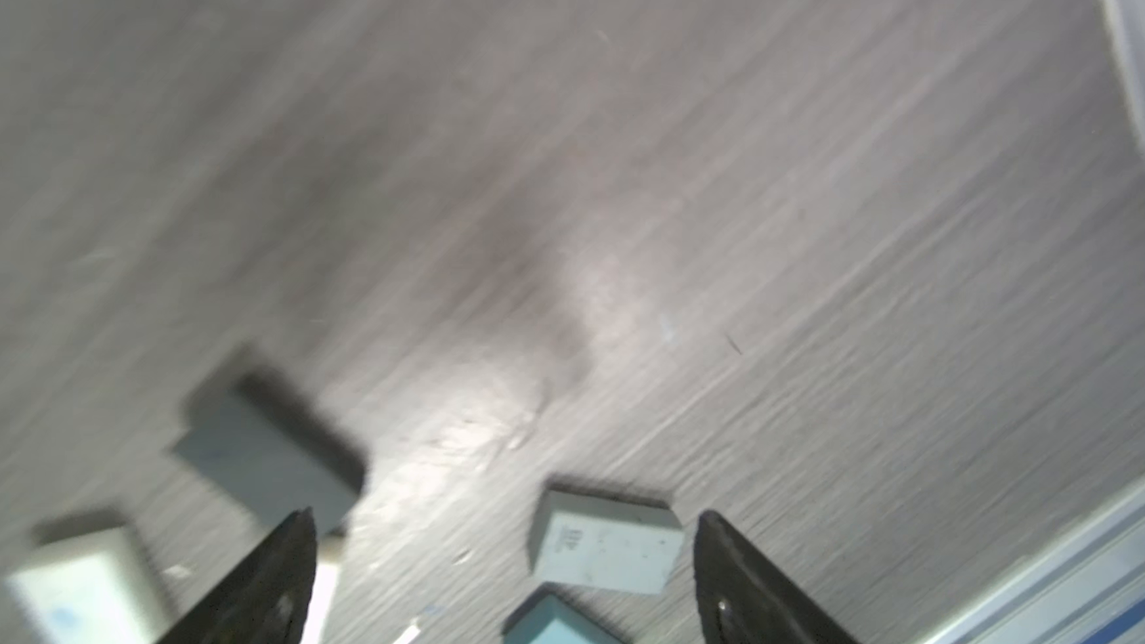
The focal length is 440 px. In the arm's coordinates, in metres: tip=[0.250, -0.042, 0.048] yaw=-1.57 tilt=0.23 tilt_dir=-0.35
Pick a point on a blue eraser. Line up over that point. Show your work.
Blue eraser: pixel (555, 636)
Where the gripper would land: (507, 429)
Offset right in the picture ~ 0.016 m
Offset up in the picture ~ -0.070 m
Picture right, in the arm's axes = (cos(yaw), sin(yaw)) = (cos(-1.57), sin(-1.57)) = (0.001, -1.000)
Picture up, in the arm's axes = (-sin(yaw), cos(yaw)) = (1.000, 0.001)
Move = offset right * picture right + offset up * picture up = 0.016 * (0.001, -1.000) + (-0.070) * (1.000, 0.001) = (-0.070, -0.016) m
Goal = tip + move = (0.250, -0.042) + (-0.070, -0.016) = (0.180, -0.058) m
Distance to move = sqrt((-0.070)**2 + (-0.016)**2) = 0.072 m
Lined up to begin with (within 0.02 m)? 0.072 >= 0.02, so no
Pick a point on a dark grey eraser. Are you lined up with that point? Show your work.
Dark grey eraser: pixel (270, 459)
Where the gripper would land: (507, 429)
Offset right in the picture ~ -0.065 m
Offset up in the picture ~ -0.001 m
Picture right, in the arm's axes = (cos(yaw), sin(yaw)) = (cos(-1.57), sin(-1.57)) = (0.001, -1.000)
Picture up, in the arm's axes = (-sin(yaw), cos(yaw)) = (1.000, 0.001)
Move = offset right * picture right + offset up * picture up = -0.065 * (0.001, -1.000) + (-0.001) * (1.000, 0.001) = (-0.001, 0.065) m
Goal = tip + move = (0.250, -0.042) + (-0.001, 0.065) = (0.249, 0.023) m
Distance to move = sqrt((-0.001)**2 + 0.065**2) = 0.065 m
Lined up (within 0.02 m)? 0.065 >= 0.02, so no
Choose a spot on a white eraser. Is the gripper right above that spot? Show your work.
White eraser: pixel (603, 543)
Where the gripper would land: (507, 429)
Offset right in the picture ~ 0.029 m
Offset up in the picture ~ -0.034 m
Picture right, in the arm's axes = (cos(yaw), sin(yaw)) = (cos(-1.57), sin(-1.57)) = (0.001, -1.000)
Picture up, in the arm's axes = (-sin(yaw), cos(yaw)) = (1.000, 0.001)
Move = offset right * picture right + offset up * picture up = 0.029 * (0.001, -1.000) + (-0.034) * (1.000, 0.001) = (-0.034, -0.029) m
Goal = tip + move = (0.250, -0.042) + (-0.034, -0.029) = (0.216, -0.071) m
Distance to move = sqrt((-0.034)**2 + (-0.029)**2) = 0.045 m
Lined up (within 0.02 m)? 0.045 >= 0.02, so no
